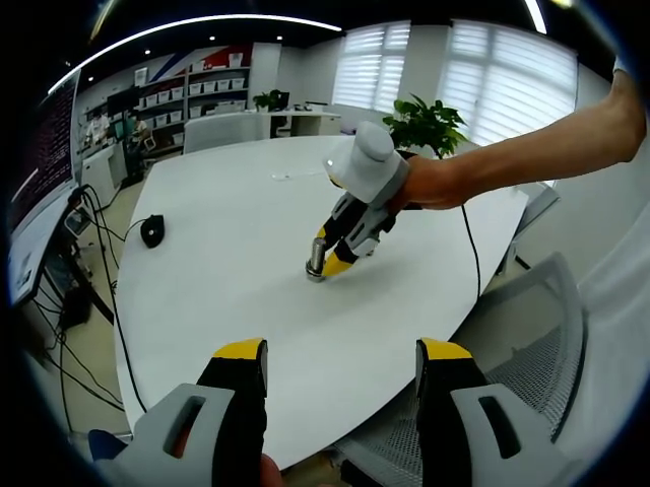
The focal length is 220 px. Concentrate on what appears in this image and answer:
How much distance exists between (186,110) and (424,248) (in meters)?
4.682

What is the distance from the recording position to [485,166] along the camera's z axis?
0.182 m

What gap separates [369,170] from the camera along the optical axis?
0.198 m

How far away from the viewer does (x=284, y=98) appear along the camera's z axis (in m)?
2.766

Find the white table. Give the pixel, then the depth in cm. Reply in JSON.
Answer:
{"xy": [233, 304], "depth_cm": 26.8}

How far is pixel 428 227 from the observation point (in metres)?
0.496

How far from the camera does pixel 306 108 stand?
297.6 centimetres

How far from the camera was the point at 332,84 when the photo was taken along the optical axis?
3298 millimetres

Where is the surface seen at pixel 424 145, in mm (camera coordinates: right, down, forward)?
(410, -474, 847)

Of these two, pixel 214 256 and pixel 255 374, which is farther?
pixel 214 256

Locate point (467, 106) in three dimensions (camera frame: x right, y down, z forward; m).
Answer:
(1.609, -1.727, 1.799)

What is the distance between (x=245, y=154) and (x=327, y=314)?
805mm

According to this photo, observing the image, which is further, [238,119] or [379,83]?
[379,83]

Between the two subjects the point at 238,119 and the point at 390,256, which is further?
the point at 238,119

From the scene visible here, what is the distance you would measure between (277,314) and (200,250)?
202 millimetres

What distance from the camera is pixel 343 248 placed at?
0.905 feet

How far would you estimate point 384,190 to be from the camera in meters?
0.217

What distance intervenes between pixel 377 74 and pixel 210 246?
3.744 metres
